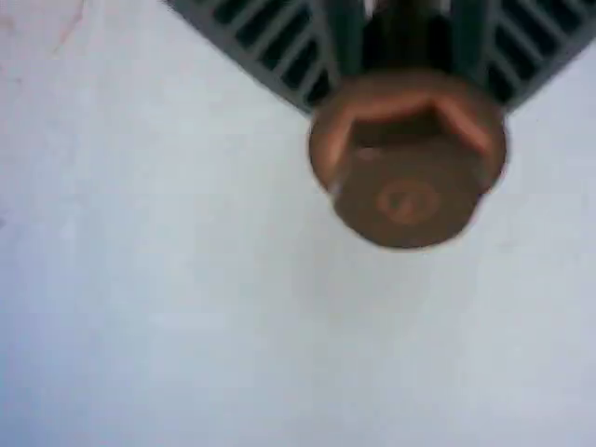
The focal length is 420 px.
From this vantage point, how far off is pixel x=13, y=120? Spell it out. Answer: Twenty-six centimetres
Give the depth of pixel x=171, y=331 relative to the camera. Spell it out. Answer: Twenty-eight centimetres
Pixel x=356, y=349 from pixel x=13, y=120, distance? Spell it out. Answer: Twenty-seven centimetres
